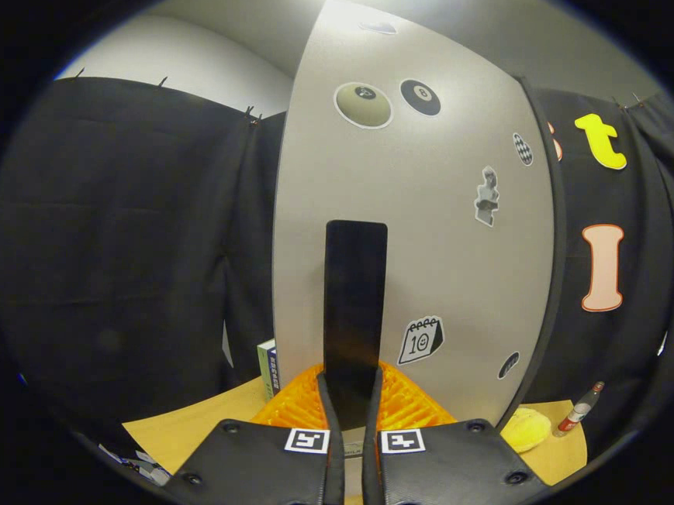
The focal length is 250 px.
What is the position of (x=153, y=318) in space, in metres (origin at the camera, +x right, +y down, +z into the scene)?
(-0.650, 0.253, 0.689)

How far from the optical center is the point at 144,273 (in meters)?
0.69

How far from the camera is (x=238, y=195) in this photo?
3.070 ft

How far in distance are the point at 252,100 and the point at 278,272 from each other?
1.83 metres

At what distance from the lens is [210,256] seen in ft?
2.90

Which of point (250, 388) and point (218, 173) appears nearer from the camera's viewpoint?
point (250, 388)

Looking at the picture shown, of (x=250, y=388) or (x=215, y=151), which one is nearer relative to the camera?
(x=250, y=388)

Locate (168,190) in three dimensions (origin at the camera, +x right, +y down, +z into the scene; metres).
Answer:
(-0.613, -0.262, 0.748)

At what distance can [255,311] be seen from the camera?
908 mm

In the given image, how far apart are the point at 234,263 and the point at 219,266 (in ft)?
0.23

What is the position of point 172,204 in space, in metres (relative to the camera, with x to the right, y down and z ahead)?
(-0.596, -0.200, 0.766)

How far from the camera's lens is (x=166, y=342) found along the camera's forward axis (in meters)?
0.71

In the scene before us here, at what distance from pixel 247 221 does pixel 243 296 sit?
323 mm

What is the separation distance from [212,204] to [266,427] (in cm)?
98.4

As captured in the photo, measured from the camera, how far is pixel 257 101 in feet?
4.60

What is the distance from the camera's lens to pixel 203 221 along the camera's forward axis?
861 mm

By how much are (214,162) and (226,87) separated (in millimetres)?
896

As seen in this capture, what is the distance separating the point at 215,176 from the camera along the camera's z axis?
35.12 inches

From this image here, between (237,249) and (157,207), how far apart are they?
37.0 cm

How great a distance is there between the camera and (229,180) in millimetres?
941
